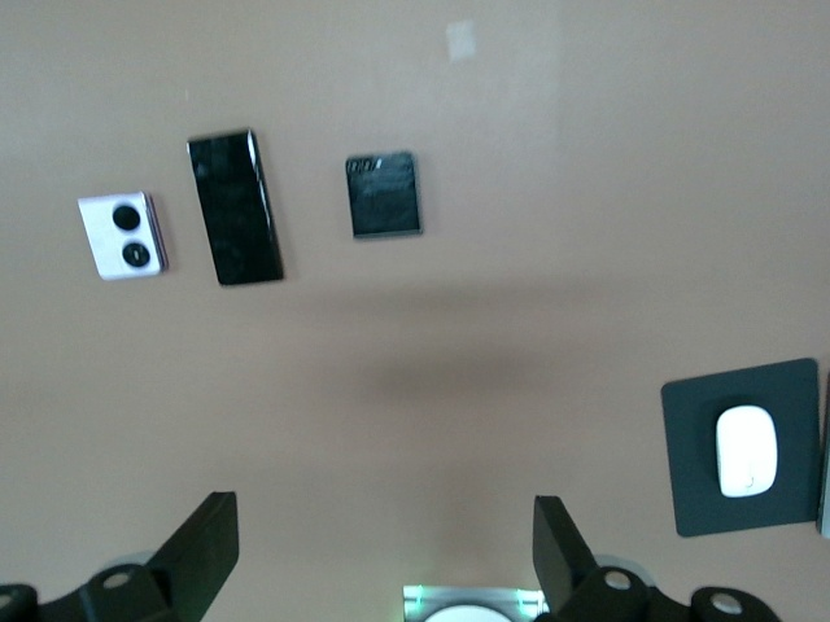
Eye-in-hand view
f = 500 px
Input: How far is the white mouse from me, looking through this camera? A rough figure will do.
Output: 533 mm
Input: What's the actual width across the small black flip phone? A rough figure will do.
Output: 69 mm
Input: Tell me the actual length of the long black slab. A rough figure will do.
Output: 154 mm
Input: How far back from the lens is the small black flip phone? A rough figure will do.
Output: 509 mm
